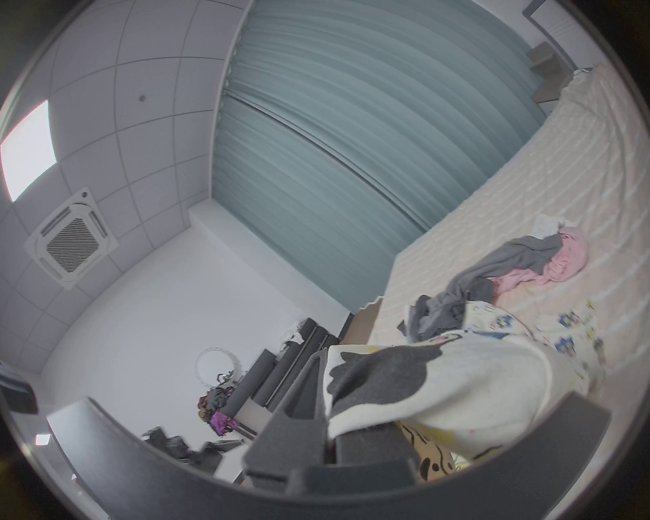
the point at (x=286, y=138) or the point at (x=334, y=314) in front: the point at (x=286, y=138)
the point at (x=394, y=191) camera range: 1.28 m
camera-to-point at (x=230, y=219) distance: 2.42 m
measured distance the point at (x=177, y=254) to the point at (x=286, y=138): 2.20 m
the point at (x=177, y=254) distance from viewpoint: 2.10 m
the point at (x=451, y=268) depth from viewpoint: 0.64 m
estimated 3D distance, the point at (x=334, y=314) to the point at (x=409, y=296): 1.69 m
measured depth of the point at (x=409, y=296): 0.81 m
